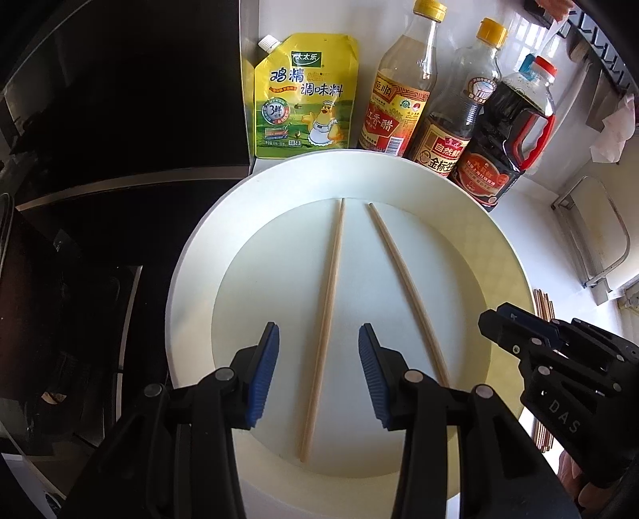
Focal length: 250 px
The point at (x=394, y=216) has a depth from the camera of 24.5 cm.
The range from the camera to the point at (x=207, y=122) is 21.6 cm.
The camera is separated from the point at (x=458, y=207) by 21.2 cm.
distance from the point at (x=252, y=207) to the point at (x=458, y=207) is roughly 19.7 cm
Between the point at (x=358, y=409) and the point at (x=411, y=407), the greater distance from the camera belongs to the point at (x=358, y=409).
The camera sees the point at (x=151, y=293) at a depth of 20.7 cm.
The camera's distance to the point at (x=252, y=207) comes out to 19.5 cm.
